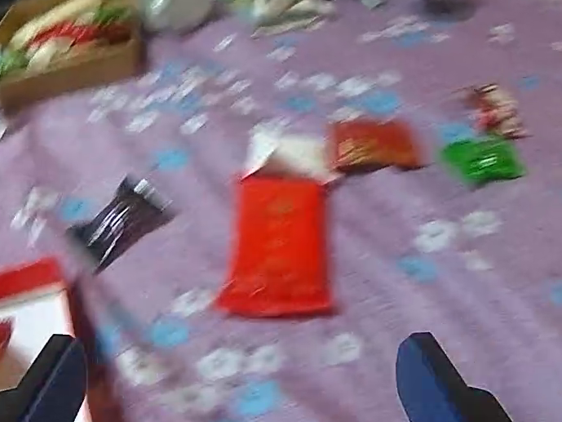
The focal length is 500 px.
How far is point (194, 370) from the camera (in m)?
0.25
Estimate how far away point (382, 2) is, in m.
0.59
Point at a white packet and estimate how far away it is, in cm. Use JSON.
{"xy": [290, 153], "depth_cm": 34.9}
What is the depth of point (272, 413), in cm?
22.2
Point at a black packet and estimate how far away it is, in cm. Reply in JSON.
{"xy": [119, 223], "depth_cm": 32.7}
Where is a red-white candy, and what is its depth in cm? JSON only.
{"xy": [498, 104], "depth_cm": 36.2}
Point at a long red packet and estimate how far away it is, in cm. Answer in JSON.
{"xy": [282, 243], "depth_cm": 28.9}
